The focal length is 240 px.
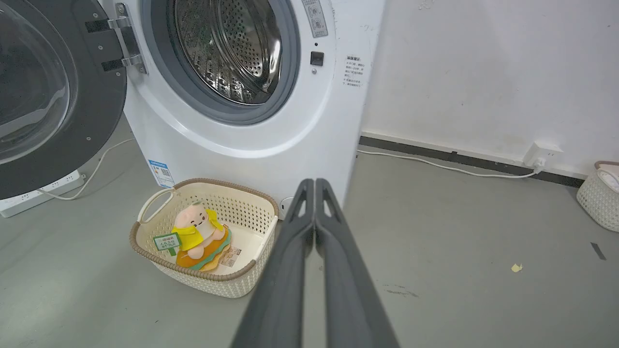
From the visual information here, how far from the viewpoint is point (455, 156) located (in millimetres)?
975

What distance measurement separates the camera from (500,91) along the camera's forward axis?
0.79m

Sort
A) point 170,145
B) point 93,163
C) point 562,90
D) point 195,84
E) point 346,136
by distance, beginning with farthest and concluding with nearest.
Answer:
point 93,163
point 562,90
point 170,145
point 195,84
point 346,136

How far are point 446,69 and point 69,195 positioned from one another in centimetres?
136.7

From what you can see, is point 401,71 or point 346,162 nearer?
point 346,162

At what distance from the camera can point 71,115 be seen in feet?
1.50

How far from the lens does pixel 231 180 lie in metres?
0.65

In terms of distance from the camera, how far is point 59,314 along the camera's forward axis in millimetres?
505

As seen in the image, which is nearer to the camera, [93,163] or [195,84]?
[195,84]

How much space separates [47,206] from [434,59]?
1.39 meters

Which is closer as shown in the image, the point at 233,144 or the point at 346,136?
the point at 346,136

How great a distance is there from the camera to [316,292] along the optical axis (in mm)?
566

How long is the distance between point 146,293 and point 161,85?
49.5 centimetres

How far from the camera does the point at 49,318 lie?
496 millimetres

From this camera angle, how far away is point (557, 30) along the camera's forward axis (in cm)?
65.0

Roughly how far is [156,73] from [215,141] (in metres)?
0.20

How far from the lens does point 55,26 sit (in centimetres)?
38.0

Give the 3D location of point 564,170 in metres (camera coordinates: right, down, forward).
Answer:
(0.999, -0.001, 0.872)

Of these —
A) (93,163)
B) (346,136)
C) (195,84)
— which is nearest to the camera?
(346,136)

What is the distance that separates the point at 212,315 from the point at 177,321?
0.242ft

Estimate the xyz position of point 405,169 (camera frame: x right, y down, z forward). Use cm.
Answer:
(39.8, -0.8, 96.5)

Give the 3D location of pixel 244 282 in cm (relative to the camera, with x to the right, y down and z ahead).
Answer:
(-13.0, 23.4, 49.4)

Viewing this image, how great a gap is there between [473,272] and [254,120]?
69.4 cm
